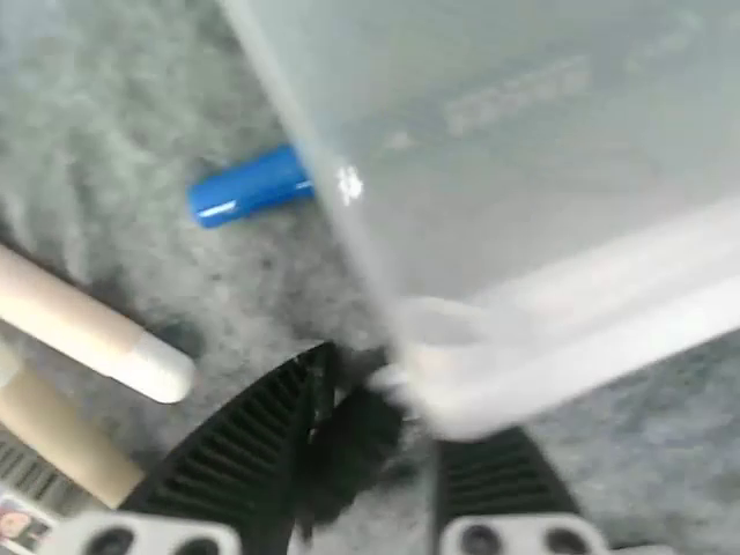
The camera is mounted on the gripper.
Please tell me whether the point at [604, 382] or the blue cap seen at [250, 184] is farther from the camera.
The point at [604, 382]

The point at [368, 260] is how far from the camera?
0.126 m

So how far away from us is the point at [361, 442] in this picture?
0.119 m

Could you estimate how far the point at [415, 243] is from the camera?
0.124 m

